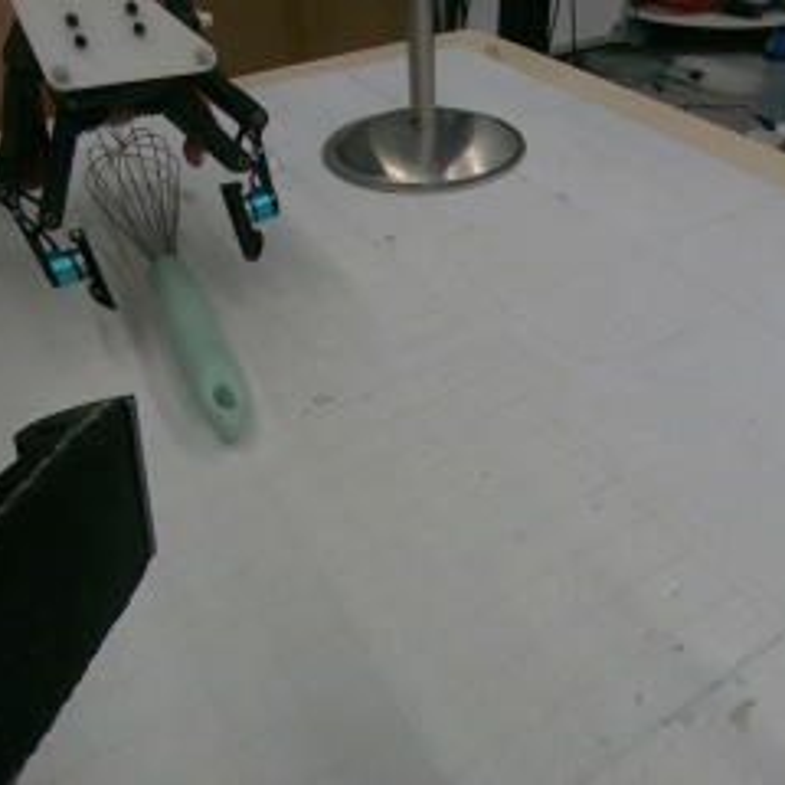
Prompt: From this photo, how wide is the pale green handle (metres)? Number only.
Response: 0.025

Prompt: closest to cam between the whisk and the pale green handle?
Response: pale green handle

